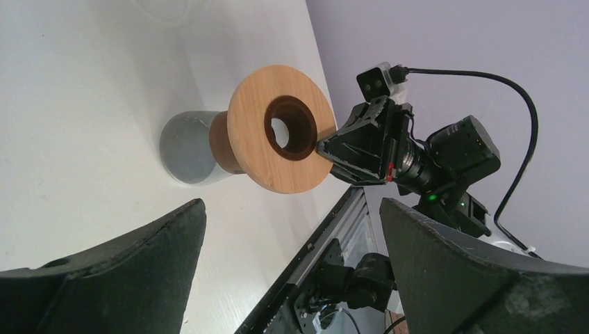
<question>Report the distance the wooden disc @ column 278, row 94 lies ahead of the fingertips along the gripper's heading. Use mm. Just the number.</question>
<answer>144</answer>
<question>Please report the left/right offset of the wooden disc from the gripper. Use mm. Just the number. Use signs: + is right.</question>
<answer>-14</answer>
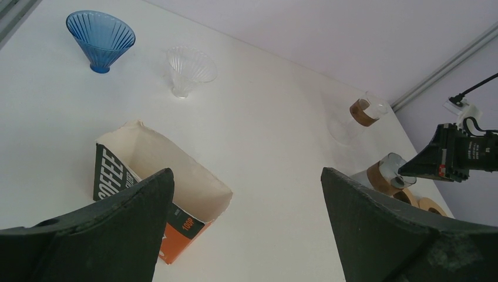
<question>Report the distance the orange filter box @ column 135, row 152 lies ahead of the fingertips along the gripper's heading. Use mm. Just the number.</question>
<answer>96</answer>
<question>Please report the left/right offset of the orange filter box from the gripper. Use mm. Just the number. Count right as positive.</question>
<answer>-131</answer>
